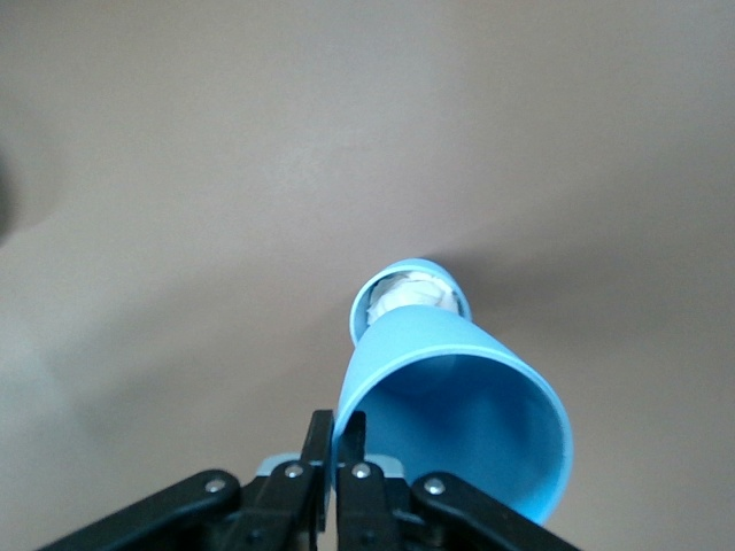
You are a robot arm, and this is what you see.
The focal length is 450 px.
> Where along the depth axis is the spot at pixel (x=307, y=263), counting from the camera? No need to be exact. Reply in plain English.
The camera is separated from the spot at pixel (x=307, y=263) by 0.40 m.
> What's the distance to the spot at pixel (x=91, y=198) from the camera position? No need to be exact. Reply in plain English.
Along the camera's viewing axis, the spot at pixel (x=91, y=198) is 0.42 m out.
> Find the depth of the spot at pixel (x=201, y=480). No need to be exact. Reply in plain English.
From the viewpoint of this photo, the spot at pixel (x=201, y=480) is 0.11 m away.
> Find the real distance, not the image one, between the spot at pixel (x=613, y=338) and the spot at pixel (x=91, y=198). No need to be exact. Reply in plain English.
The spot at pixel (x=613, y=338) and the spot at pixel (x=91, y=198) are 0.49 m apart.
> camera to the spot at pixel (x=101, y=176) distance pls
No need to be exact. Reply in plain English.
The depth of the spot at pixel (x=101, y=176) is 0.42 m.
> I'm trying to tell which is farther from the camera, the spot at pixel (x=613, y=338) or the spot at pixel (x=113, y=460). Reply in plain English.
In this photo, of the spot at pixel (x=613, y=338) and the spot at pixel (x=113, y=460), the more distant one is the spot at pixel (x=113, y=460).
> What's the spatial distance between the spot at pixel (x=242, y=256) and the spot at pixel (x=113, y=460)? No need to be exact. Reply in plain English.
Measured in 3D, the distance from the spot at pixel (x=242, y=256) to the spot at pixel (x=113, y=460) is 0.28 m.
